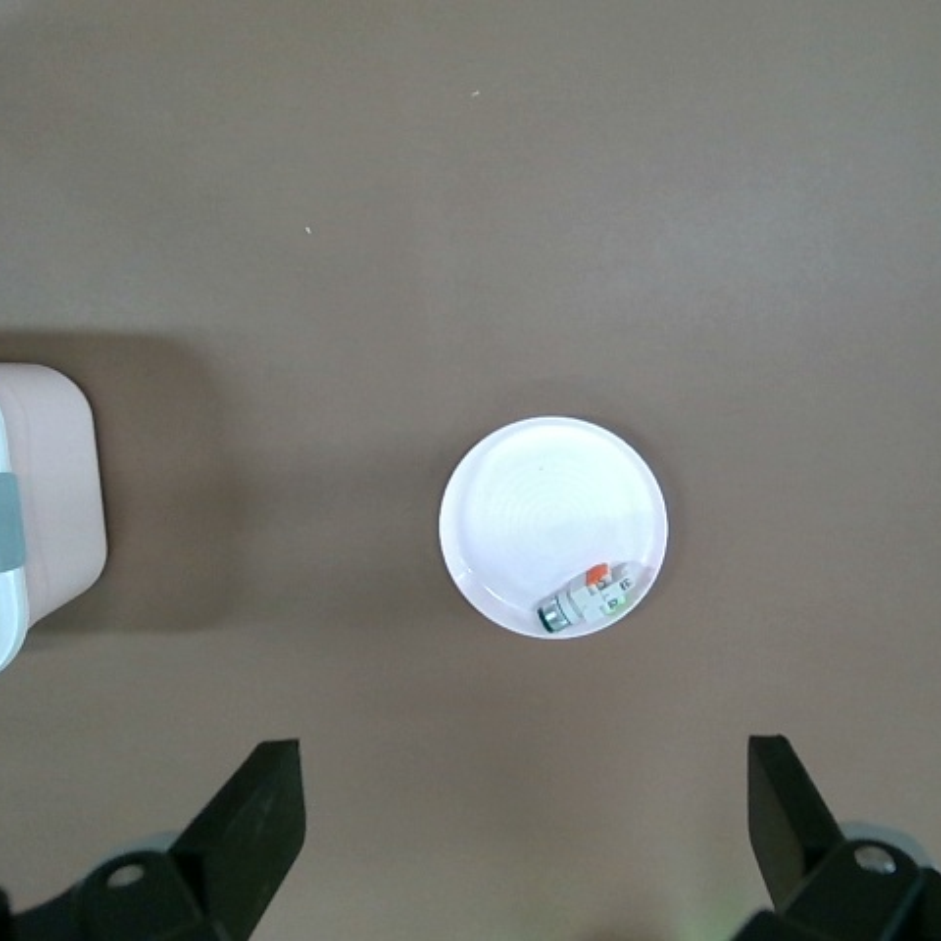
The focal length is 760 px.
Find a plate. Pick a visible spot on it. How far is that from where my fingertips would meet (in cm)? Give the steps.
Where the fingertips would meet: pixel (525, 749), depth ≈ 16.4 cm
Plate: pixel (551, 498), depth ≈ 62.4 cm
Ahead = object depth − fingertip depth = 62.4 − 16.4 = 46.0 cm
Right of the fingertips ≈ -0.8 cm
Down from the fingertips ≈ -3.9 cm
Distance = √(ahead² + right² + down²) = √(46.0² + (-0.8)² + (-3.9)²) = 46.2 cm
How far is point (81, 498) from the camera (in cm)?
59.5
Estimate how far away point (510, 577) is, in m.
0.636
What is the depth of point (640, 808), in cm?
67.4
